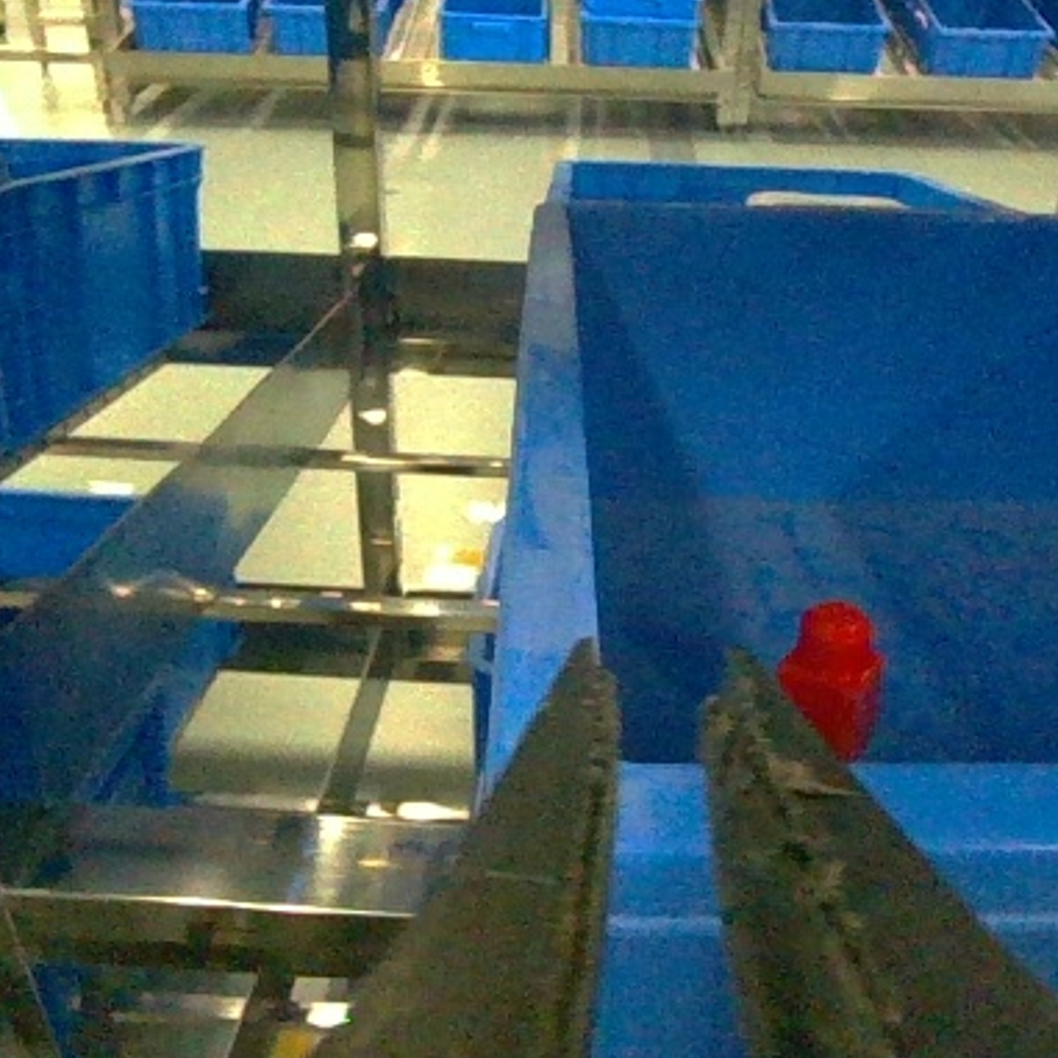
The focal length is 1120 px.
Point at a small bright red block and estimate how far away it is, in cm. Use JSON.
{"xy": [837, 678], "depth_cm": 39.8}
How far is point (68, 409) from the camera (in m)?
0.764
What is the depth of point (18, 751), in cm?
36.9
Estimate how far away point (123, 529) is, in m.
0.493
